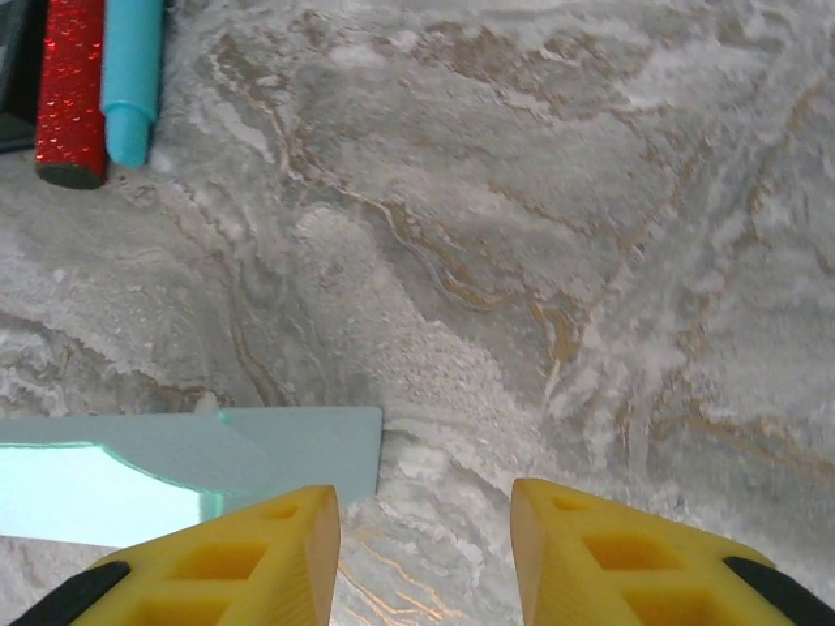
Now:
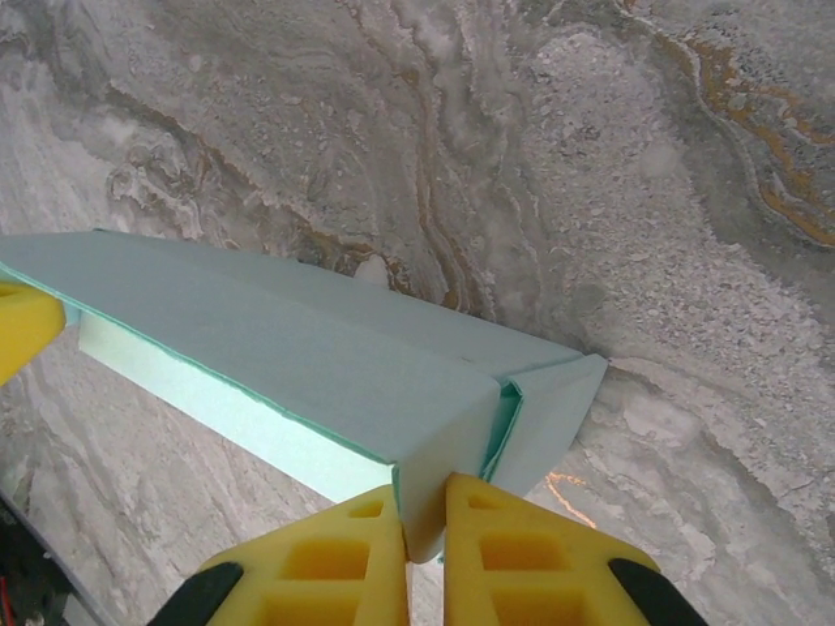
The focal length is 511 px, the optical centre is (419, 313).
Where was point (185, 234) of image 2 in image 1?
[52, 415]
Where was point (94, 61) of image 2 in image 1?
out of view
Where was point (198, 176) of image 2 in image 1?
[63, 363]
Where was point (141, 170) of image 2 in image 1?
[12, 370]
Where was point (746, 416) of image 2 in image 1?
[474, 439]
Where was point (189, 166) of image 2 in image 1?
[55, 357]
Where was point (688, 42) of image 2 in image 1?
[382, 203]
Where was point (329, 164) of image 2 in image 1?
[167, 330]
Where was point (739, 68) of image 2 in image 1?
[412, 213]
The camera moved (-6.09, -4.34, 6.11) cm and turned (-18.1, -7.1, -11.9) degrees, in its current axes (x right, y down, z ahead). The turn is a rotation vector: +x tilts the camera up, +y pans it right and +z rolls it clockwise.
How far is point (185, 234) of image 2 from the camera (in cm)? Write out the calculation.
Match in image 1: (52, 415)
Lens distortion: small
Corrected for the turn = (52, 415) rotated by (18.1, 7.1, 11.9) degrees = (142, 185)
Parallax in y = 185 - 234 = -49 px
Pixels from centre = 185 - 313 = -128 px
Depth = (focal length · move down - pixels from centre · move ahead) / parallax = (511 · (-4.34) - (-128) · 6.11) / (-49) = (-2217.74 - (-782.08)) / (-49) = -1435.66 / (-49) = 29.3 cm
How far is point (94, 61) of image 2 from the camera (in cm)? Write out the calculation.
Match in image 1: out of view, so can't triangulate
Depth ≈ 34.7 cm
